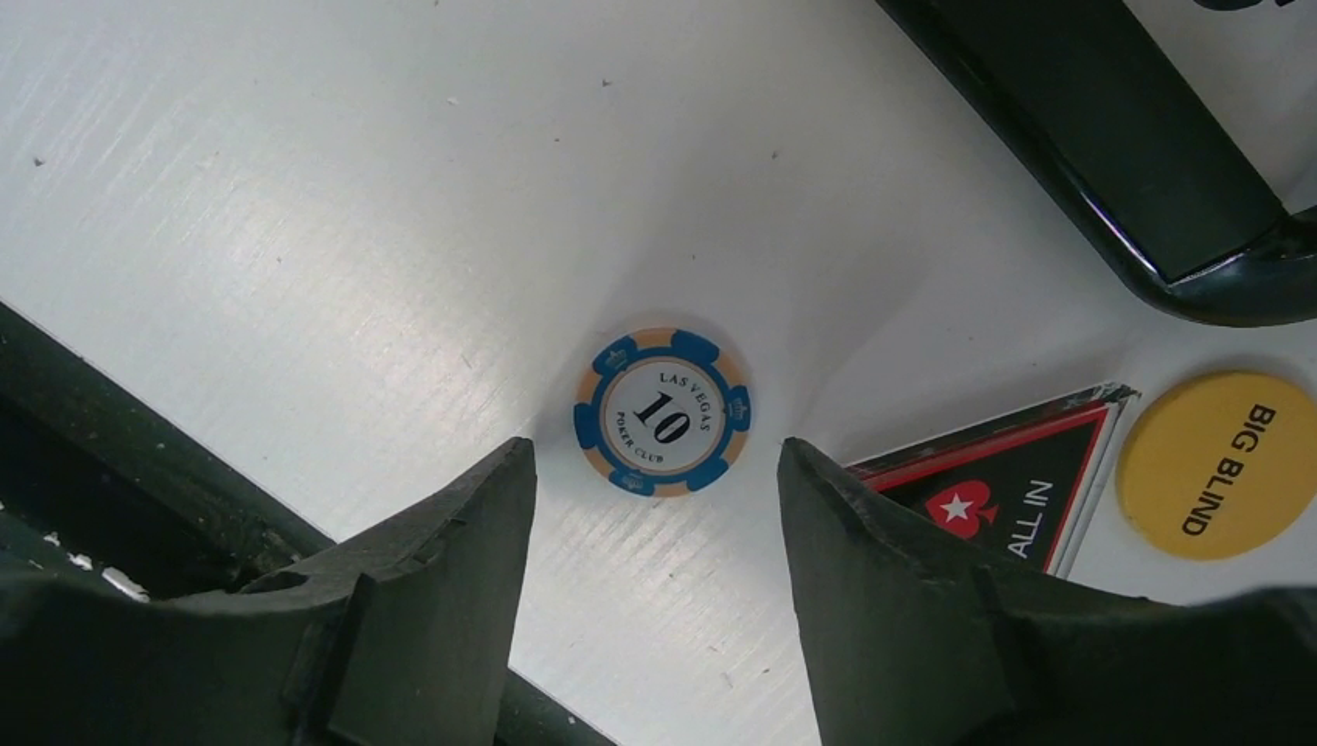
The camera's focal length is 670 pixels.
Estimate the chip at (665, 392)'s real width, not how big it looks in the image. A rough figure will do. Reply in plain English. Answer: The chip at (665, 392) is approximately 4 centimeters in width.
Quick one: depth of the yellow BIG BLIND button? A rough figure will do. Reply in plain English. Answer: Looking through the camera, the yellow BIG BLIND button is about 16 centimeters away.
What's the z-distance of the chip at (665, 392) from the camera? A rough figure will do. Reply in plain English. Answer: The chip at (665, 392) lies at roughly 15 centimeters from the camera.
